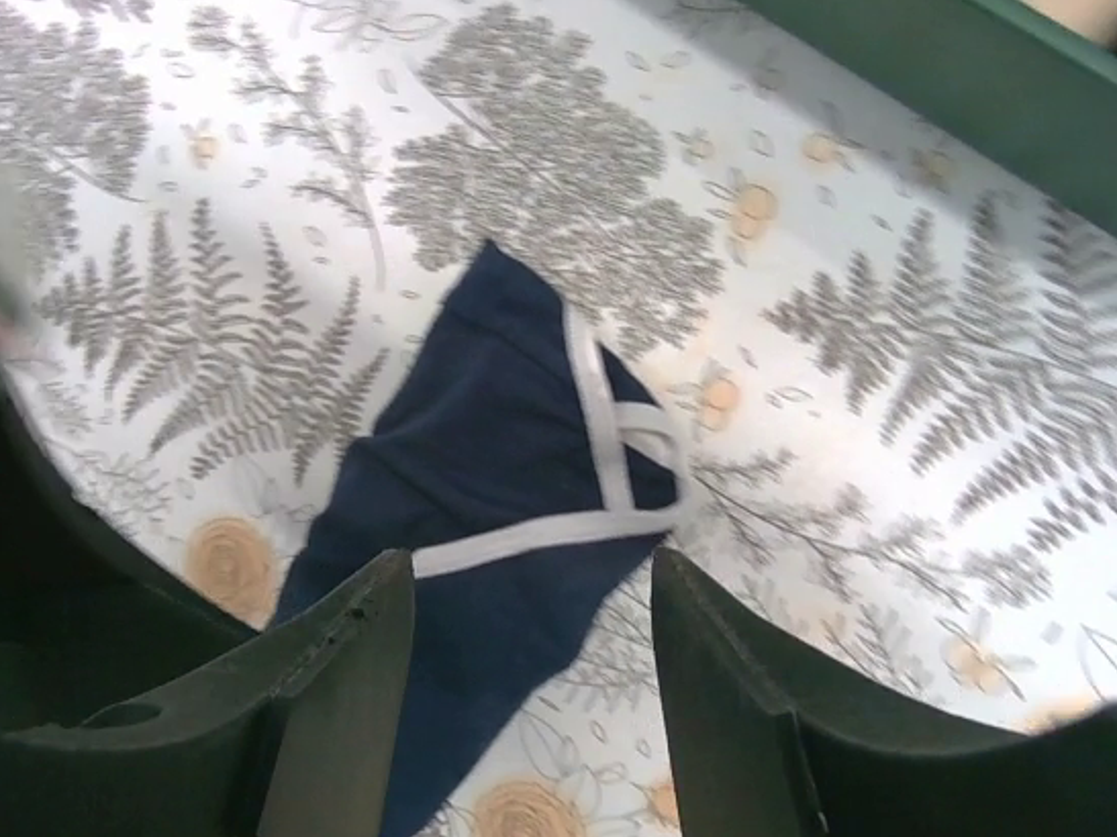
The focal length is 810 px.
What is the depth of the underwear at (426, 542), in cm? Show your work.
Actual span ≈ 10.0 cm
Edges: (337, 476), (577, 656)
Span in the image = √((577 - 337)² + (656 - 476)²) = 300 px
Distance = focal length · actual span / span in the image = 810 · 10.0 / 300 = 27.0 cm
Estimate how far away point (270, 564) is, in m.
0.298
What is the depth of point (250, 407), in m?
0.298
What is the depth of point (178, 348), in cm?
30.6
